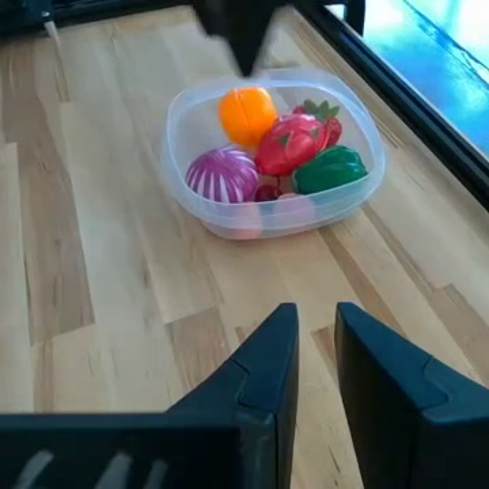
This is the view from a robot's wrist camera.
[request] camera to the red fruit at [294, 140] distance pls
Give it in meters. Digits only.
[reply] 0.355
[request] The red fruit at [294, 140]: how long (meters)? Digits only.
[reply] 0.062
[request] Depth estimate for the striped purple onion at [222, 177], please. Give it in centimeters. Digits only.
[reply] 34.6
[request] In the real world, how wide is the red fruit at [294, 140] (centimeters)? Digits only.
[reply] 3.9
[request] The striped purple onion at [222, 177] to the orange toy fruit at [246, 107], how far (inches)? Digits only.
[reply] 2.8
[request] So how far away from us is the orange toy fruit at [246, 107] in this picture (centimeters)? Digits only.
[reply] 37.5
